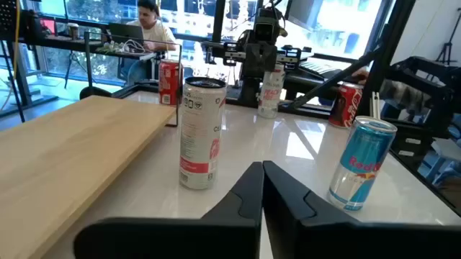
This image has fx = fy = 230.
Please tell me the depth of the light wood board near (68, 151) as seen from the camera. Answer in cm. 31.6 cm
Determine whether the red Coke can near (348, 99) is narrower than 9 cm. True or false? true
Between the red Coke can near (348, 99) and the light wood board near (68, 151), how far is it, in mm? 648 mm
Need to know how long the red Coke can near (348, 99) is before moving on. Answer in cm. 12.4 cm
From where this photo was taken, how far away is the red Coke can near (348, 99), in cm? 64.4 cm
